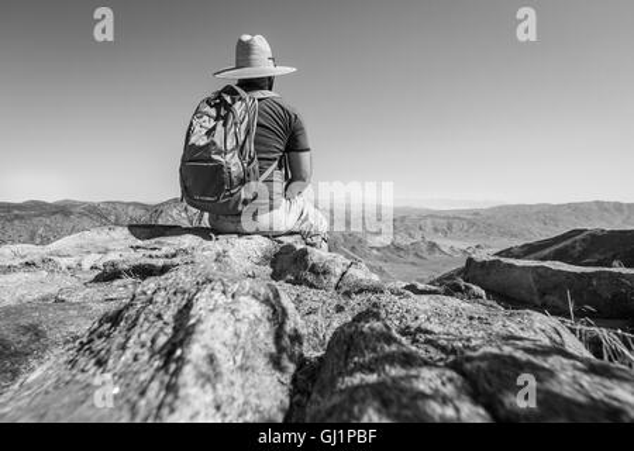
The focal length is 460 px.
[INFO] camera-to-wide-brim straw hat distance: 2.08m
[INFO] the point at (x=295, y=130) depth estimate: 2.10m
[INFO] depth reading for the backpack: 1.88m
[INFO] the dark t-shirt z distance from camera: 2.06m
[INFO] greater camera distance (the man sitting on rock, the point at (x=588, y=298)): the man sitting on rock
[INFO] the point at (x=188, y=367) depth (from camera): 0.79m
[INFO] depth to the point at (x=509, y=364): 0.78m
